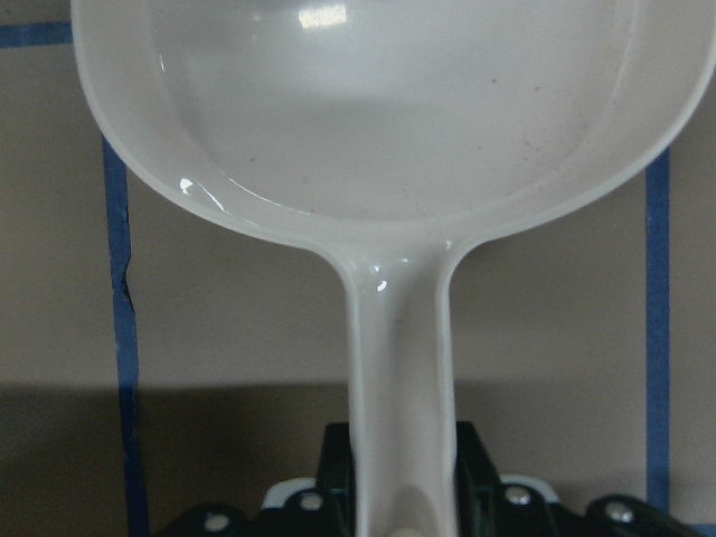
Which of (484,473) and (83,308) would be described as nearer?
(484,473)

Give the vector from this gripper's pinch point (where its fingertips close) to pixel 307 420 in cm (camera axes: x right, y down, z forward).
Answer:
(-3.6, 1.1, 7.6)

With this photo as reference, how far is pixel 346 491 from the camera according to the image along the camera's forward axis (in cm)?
12.2

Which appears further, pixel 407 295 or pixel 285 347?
pixel 285 347

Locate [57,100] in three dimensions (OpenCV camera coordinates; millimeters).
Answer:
(-138, -77, 236)

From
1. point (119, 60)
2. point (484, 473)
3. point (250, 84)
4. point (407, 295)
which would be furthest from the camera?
point (250, 84)

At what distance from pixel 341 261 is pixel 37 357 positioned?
171 mm

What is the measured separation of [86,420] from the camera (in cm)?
24.2

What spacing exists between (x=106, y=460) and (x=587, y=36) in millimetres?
283

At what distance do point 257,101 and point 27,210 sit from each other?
0.119 meters

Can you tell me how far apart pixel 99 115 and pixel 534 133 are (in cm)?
16.6

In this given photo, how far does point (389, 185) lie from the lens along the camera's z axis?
221 mm

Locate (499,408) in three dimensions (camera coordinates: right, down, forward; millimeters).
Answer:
(62, 63, 232)

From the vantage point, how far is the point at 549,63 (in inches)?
8.55

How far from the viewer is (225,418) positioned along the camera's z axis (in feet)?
0.782

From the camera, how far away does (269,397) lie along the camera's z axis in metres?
0.237

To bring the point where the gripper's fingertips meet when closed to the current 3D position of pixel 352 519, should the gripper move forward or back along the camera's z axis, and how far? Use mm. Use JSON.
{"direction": "back", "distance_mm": 29}

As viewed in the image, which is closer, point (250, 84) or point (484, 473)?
point (484, 473)

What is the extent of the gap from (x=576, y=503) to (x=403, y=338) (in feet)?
0.462

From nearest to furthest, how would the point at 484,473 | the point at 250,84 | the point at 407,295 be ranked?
the point at 484,473 < the point at 407,295 < the point at 250,84

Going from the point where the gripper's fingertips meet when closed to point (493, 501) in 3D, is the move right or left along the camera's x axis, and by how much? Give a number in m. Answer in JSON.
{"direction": "right", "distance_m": 0.017}

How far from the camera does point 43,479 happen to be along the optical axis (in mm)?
244

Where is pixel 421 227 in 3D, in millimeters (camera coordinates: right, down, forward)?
(24, -16, 207)

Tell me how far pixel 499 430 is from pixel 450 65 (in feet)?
0.527

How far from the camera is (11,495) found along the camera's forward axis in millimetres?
245

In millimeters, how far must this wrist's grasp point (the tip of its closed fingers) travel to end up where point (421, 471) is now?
12

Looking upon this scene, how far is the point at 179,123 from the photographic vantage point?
0.222 m
